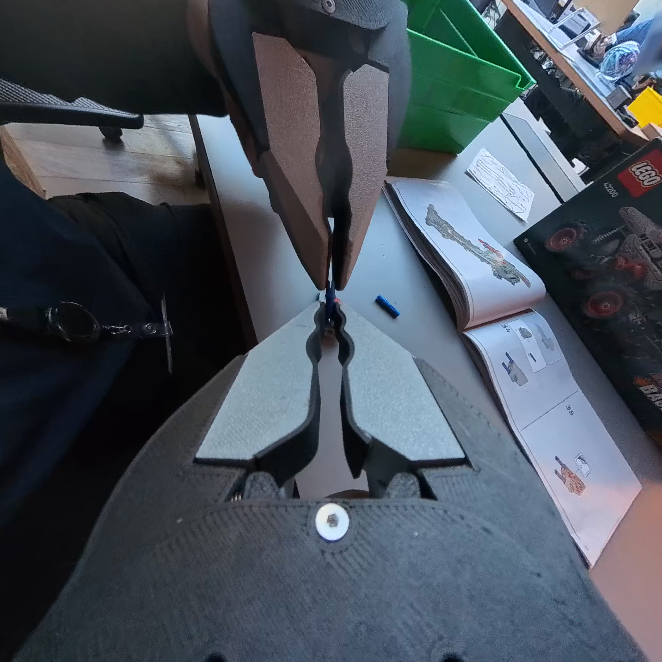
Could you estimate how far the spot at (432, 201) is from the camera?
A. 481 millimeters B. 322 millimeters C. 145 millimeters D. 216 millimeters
B

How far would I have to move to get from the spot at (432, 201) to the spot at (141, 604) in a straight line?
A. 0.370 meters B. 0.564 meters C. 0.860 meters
A

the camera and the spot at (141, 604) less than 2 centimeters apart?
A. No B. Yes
A

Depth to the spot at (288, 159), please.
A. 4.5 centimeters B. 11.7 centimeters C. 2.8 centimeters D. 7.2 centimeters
B

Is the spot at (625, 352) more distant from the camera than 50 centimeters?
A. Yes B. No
B

